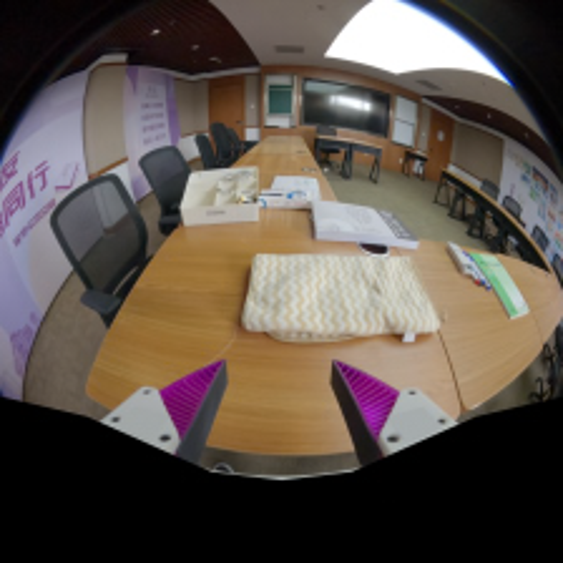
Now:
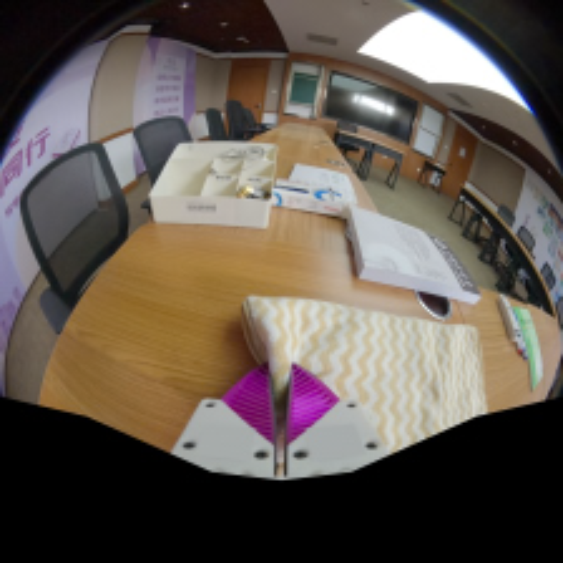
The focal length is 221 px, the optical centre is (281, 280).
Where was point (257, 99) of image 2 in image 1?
[238, 116]
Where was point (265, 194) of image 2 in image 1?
[253, 200]
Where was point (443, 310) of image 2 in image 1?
[381, 252]
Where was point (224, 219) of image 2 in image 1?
[231, 218]
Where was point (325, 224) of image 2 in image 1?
[295, 214]
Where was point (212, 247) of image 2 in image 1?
[226, 234]
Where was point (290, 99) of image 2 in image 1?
[268, 111]
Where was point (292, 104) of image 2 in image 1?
[271, 116]
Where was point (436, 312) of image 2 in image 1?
[373, 253]
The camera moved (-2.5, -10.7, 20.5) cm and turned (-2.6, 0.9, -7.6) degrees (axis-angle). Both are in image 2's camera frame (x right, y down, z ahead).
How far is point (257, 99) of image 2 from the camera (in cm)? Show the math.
In image 1: (238, 116)
Lens distortion: too large to triangulate
Depth by eye ≈ 382.4 cm
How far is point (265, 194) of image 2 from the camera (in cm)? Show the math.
In image 1: (253, 200)
Lens distortion: small
With the camera's turn undone = (253, 200) rotated by (2.6, -0.9, 7.6) degrees = (261, 185)
Shift in y = 185 − 194 = -9 px, too small to triangulate
Depth by eye ≈ 35.0 cm
